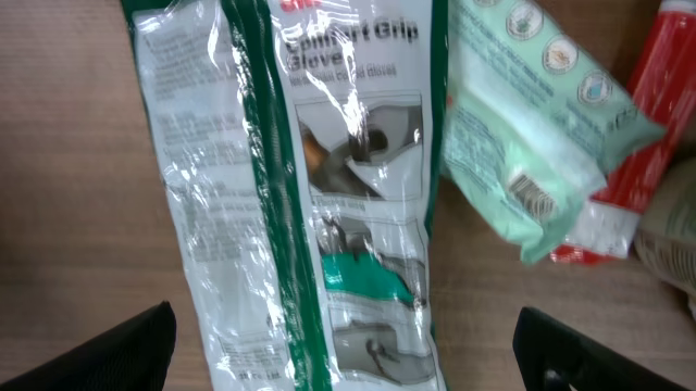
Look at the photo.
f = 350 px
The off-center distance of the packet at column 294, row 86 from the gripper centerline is 20 mm to the left.
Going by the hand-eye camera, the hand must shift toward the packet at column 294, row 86 up.
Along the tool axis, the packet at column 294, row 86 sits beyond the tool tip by 69 mm.
